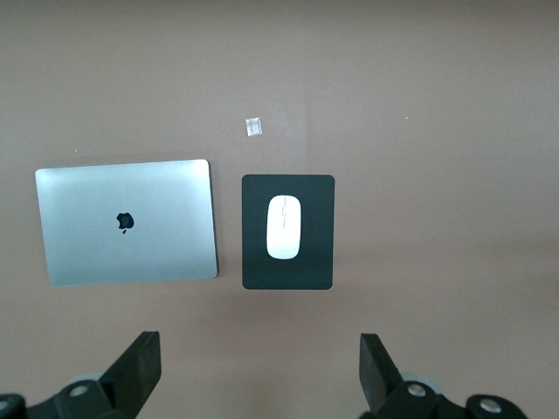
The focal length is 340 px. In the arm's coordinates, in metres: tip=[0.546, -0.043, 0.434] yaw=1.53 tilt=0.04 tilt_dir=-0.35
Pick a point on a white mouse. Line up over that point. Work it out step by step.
White mouse: at (284, 207)
Spot straight below the gripper: (280, 216)
Error right in the picture ≈ 0.007 m
Error up in the picture ≈ 0.015 m
Picture right, in the arm's axes = (cos(yaw), sin(yaw)) = (cos(1.53), sin(1.53)) = (0.041, 0.999)
Picture up, in the arm's axes = (-sin(yaw), cos(yaw)) = (-0.999, 0.041)
Move = error right × picture right + error up × picture up = 0.007 × (0.041, 0.999) + 0.015 × (-0.999, 0.041) = (-0.015, 0.008) m
Target = tip + move = (0.546, -0.043) + (-0.015, 0.008) = (0.531, -0.035) m
Distance to move = √((-0.015)² + 0.008²) = 0.017 m
Lined up before the move (within 0.02 m)? 0.017 < 0.02, so yes
